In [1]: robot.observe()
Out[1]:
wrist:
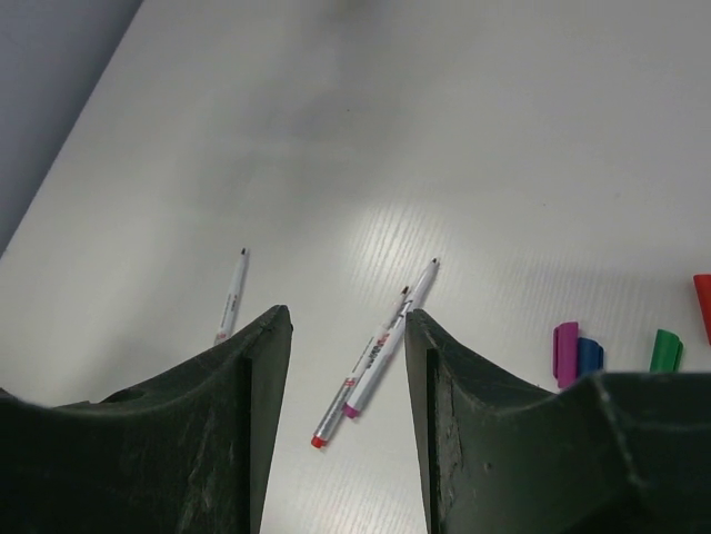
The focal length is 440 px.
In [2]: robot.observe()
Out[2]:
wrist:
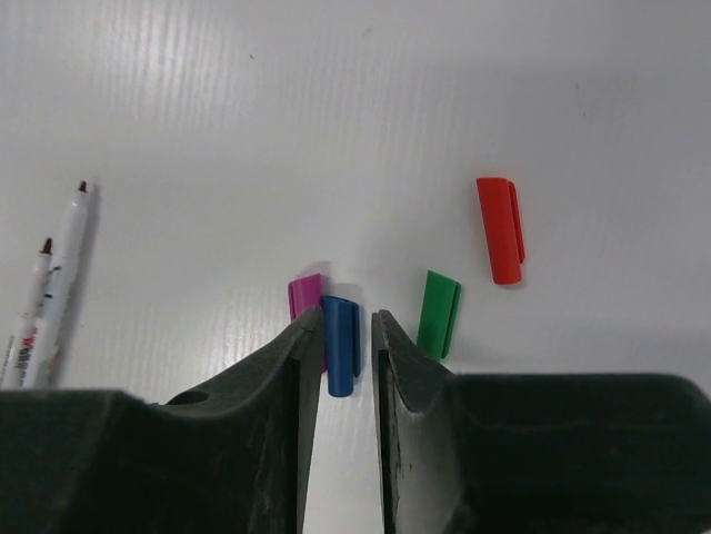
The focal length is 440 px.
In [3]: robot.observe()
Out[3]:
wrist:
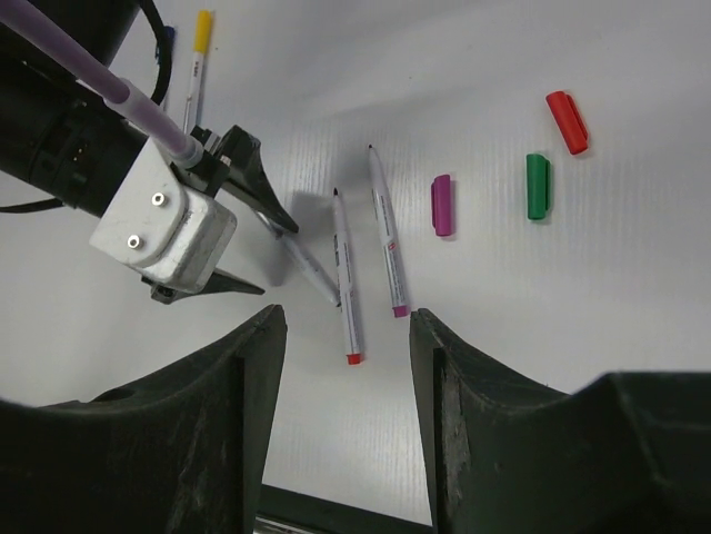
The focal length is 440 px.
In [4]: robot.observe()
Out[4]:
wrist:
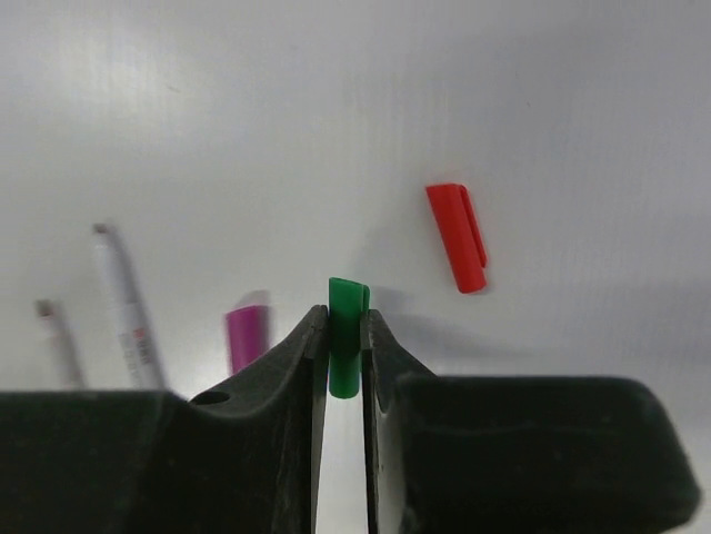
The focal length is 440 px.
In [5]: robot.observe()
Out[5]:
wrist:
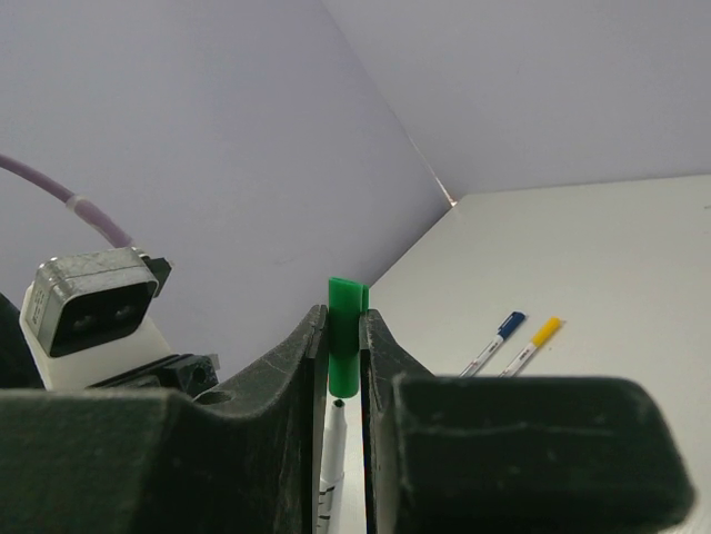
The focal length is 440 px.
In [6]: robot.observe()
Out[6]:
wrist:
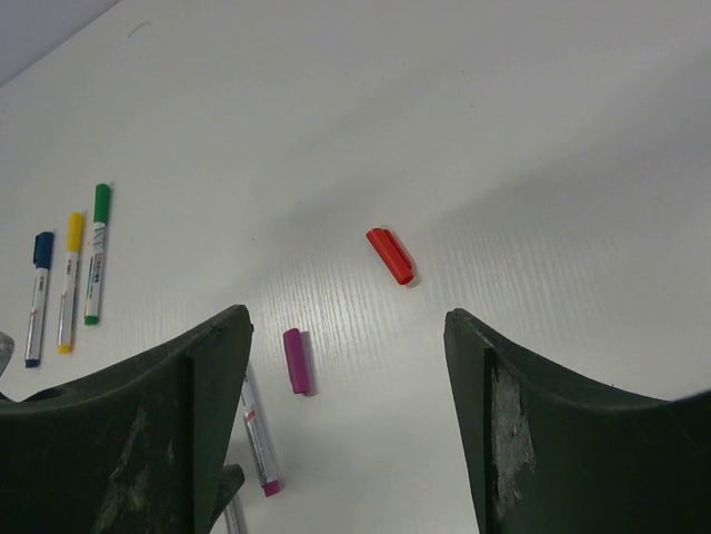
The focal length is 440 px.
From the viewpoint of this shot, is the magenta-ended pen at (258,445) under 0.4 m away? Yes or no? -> Yes
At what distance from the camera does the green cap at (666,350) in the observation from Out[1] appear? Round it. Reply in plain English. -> The green cap at (666,350) in the observation from Out[1] sits about 0.25 m away.
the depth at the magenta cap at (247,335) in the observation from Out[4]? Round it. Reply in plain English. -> 0.17 m from the camera.
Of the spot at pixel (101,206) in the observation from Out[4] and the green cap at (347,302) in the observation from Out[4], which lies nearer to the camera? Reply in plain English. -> The green cap at (347,302) in the observation from Out[4], I think.
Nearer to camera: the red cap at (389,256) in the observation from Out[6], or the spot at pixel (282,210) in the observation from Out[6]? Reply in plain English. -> The red cap at (389,256) in the observation from Out[6] is closer.
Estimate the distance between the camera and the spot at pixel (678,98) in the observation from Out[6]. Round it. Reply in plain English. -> I'd estimate 0.24 m.
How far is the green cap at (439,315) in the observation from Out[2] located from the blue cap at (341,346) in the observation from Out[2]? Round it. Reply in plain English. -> ~0.04 m
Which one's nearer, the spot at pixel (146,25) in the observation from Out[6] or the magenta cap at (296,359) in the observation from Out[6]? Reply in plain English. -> The magenta cap at (296,359) in the observation from Out[6], it seems.
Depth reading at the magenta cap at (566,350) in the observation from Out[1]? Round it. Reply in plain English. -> It's 0.27 m away.
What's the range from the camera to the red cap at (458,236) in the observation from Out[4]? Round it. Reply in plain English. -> The depth is 0.16 m.
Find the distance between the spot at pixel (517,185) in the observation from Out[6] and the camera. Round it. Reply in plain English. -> It's 0.26 m away.
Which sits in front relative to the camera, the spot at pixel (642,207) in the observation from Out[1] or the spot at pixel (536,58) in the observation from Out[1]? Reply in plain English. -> Closer: the spot at pixel (642,207) in the observation from Out[1]
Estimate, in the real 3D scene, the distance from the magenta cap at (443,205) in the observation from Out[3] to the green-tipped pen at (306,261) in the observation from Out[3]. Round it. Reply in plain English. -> It comes to 0.12 m.
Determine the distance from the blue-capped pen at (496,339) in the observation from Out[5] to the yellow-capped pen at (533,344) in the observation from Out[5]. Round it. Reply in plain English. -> Just about 0.05 m.
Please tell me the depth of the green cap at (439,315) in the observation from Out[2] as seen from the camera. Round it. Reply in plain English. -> Roughly 0.17 m from the viewpoint.
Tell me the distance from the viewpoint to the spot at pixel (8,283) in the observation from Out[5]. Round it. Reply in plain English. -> About 0.63 m from the camera.
